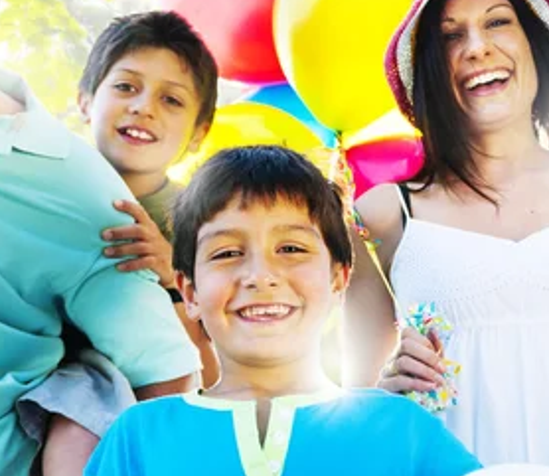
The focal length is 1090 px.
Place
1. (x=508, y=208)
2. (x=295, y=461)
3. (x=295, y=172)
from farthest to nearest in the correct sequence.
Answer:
(x=508, y=208), (x=295, y=172), (x=295, y=461)

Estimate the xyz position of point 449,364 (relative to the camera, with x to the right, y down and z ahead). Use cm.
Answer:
(36, 26, 220)

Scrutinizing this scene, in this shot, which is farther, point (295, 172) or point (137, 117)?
point (137, 117)

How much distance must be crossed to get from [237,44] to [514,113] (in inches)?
44.6

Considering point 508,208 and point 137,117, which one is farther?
point 137,117

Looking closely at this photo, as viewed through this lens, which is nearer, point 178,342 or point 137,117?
point 178,342

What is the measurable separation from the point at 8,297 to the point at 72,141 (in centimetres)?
37

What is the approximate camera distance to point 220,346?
76.7 inches

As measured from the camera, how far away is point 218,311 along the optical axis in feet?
6.34

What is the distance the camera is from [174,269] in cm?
218

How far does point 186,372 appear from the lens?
2.42 meters

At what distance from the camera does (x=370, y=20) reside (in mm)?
2940

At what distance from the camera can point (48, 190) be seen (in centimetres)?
237

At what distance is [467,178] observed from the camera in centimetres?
256

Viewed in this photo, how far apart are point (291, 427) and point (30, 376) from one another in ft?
2.60

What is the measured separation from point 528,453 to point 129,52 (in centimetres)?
163

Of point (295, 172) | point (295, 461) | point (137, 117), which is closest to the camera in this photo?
point (295, 461)

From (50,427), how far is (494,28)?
1357 millimetres

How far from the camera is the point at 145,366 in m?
2.38

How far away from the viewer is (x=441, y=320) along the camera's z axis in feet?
7.41

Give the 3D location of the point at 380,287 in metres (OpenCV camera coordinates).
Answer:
(0.25, 0.12, 2.58)

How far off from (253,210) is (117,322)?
21.9 inches

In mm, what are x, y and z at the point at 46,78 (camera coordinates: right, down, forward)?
(-1087, -764, 5378)
